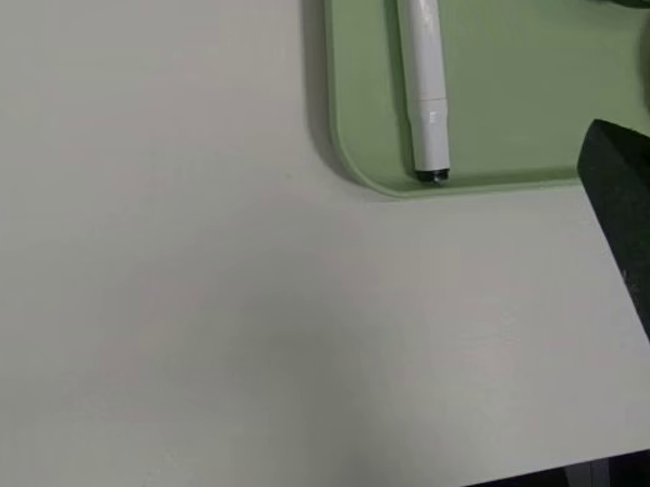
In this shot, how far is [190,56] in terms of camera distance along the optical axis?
33.6 cm

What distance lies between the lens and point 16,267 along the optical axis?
1.043 ft

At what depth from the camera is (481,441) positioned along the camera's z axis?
41.3 cm

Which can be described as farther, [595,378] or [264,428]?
[595,378]

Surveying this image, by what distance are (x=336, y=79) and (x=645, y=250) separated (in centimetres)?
25.1

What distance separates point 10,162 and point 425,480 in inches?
9.55

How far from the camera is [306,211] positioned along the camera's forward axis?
365mm

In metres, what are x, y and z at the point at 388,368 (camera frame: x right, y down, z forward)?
(0.027, 0.057, 0.389)

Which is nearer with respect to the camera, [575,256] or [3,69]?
[3,69]

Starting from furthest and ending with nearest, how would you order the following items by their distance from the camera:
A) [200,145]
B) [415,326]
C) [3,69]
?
1. [415,326]
2. [200,145]
3. [3,69]

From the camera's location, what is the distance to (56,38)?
313 millimetres

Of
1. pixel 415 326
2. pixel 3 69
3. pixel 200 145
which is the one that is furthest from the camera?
pixel 415 326

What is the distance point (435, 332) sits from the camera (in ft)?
1.302

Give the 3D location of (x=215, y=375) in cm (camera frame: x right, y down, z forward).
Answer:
(-4.9, 5.7, 35.6)

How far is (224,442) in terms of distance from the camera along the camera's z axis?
0.362m

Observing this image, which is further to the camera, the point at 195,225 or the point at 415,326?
the point at 415,326

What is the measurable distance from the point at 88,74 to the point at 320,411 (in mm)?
183

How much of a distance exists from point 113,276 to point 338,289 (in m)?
0.103

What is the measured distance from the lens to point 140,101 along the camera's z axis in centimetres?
33.0

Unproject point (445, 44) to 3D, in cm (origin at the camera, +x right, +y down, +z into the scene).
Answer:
(5.5, -9.3, 37.8)

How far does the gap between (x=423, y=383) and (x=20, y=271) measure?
194 mm

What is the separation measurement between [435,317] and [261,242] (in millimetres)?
94

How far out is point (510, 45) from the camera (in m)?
0.391
